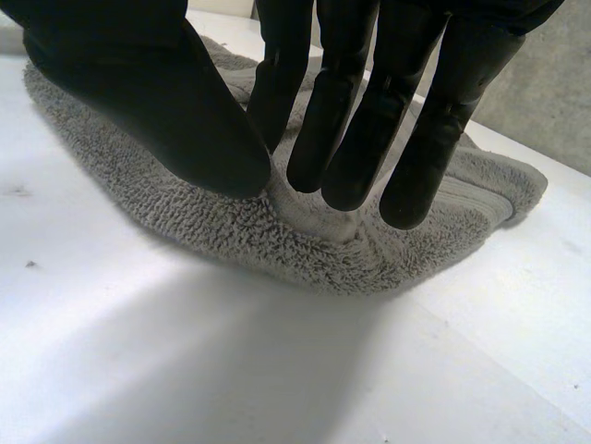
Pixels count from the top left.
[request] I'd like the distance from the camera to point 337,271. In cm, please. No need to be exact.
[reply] 18 centimetres or so.
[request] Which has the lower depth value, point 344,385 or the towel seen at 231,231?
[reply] I'd say point 344,385.
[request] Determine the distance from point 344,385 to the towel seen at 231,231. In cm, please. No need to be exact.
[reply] Somewhere around 8 centimetres.
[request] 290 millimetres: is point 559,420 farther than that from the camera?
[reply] no
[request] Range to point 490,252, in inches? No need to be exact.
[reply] Maybe 10 inches.
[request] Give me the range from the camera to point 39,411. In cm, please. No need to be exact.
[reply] I'd estimate 11 centimetres.
